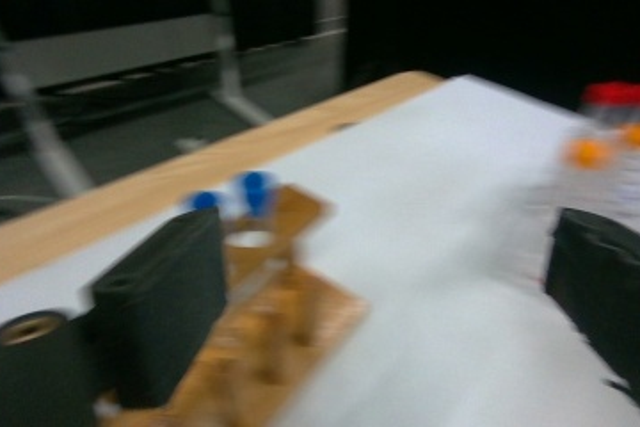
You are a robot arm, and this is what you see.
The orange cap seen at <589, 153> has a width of 2.4cm.
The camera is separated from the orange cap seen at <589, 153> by 22.7cm.
